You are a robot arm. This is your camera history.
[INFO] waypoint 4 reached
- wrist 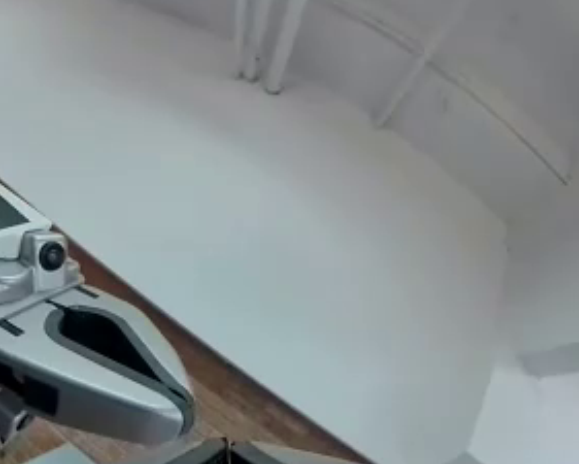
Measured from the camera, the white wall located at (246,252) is 1.31 meters away.
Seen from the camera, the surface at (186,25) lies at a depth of 1.95 meters.
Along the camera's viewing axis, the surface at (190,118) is 1.57 meters out.
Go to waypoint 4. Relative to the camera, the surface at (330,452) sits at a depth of 1.17 meters.
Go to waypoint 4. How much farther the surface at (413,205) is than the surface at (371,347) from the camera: 0.45 meters.
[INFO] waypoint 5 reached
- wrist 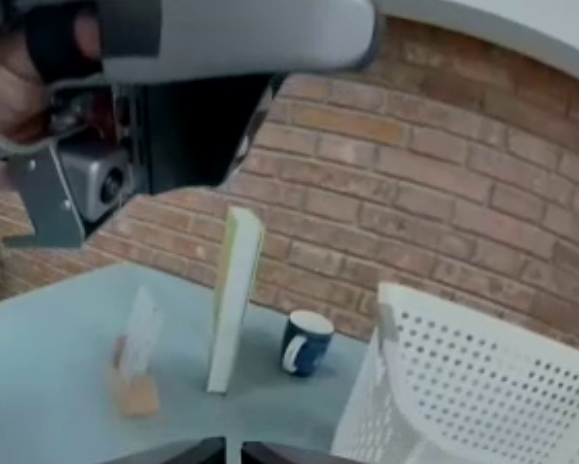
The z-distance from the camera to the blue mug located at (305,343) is 0.46 meters.
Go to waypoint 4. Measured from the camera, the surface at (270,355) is 1.15 meters away.
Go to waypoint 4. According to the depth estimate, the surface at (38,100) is 1.39 meters from the camera.
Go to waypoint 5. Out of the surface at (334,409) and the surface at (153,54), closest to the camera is the surface at (153,54).
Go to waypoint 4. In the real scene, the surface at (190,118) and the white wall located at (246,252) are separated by 0.80 meters, point to point.
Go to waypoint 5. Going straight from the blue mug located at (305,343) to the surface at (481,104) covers 0.58 meters.
